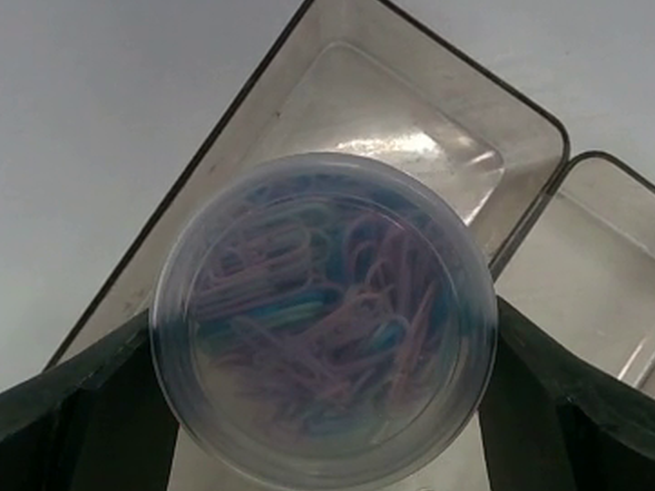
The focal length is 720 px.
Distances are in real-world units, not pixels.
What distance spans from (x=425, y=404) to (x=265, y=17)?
165 millimetres

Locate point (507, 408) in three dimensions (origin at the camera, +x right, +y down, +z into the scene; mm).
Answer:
(29, 26, 115)

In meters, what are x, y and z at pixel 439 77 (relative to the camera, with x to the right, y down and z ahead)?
(0.039, -0.059, 0.246)

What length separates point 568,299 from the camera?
0.24 m

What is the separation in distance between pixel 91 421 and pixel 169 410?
38 millimetres

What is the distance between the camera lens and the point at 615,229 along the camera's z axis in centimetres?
24.4

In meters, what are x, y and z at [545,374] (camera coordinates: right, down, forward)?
(0.030, 0.018, 0.099)

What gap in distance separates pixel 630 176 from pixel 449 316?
0.478ft

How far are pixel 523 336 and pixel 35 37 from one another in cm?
20.1

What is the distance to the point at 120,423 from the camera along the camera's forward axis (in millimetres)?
107

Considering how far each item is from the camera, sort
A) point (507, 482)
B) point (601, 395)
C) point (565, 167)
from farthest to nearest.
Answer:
point (565, 167) → point (507, 482) → point (601, 395)

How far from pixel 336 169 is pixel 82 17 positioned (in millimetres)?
159

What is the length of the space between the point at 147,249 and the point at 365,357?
13.9 centimetres

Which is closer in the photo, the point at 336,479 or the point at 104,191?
the point at 336,479

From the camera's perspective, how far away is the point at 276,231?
0.408 feet

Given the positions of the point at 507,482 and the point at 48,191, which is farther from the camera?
the point at 48,191

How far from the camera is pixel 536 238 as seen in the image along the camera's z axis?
24.4 centimetres

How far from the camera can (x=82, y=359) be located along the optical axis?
109 mm

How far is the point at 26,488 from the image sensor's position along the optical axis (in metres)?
0.08

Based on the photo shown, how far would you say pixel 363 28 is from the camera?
0.805 feet

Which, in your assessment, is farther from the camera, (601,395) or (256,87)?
(256,87)

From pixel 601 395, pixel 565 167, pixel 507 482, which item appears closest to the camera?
pixel 601 395

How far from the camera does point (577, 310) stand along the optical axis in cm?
24.4
